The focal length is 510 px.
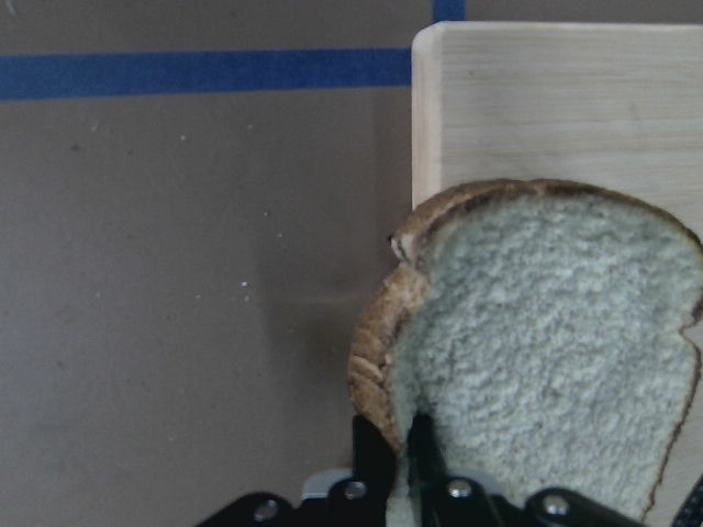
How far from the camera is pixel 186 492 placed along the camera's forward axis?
153mm

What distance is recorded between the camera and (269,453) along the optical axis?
157 millimetres

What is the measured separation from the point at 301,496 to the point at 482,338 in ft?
0.265

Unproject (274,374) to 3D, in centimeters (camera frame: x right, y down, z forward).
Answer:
(-2.5, 3.4, 15.1)

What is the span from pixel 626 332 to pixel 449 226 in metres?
0.064

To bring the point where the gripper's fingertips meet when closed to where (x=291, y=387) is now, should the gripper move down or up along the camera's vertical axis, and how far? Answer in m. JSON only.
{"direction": "up", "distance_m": 0.022}

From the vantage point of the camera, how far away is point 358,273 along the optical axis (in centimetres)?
15.1

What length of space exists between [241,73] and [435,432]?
4.26 inches

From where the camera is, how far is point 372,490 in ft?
0.371

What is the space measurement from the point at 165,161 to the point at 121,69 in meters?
0.024

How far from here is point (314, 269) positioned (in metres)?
0.147

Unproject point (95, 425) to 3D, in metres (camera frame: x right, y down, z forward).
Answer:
(-0.074, 0.046, 0.142)

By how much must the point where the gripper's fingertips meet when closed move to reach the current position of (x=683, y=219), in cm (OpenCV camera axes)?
(9.3, -7.3, 0.1)

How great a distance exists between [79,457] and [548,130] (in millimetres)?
162

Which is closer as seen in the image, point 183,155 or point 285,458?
point 183,155

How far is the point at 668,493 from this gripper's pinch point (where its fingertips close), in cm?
11.1

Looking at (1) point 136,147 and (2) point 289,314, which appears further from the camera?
(2) point 289,314

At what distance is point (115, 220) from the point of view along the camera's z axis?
0.131 metres

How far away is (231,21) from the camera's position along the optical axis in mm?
127

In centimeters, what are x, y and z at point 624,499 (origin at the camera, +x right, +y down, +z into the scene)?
(8.4, 7.5, 15.8)

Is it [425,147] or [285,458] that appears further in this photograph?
[285,458]

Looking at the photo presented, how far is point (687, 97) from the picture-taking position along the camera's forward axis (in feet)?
0.499

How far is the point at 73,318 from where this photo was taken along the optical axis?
134mm

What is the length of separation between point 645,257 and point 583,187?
0.029 m

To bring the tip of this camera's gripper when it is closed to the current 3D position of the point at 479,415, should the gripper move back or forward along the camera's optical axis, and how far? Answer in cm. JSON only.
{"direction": "back", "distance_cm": 1.8}
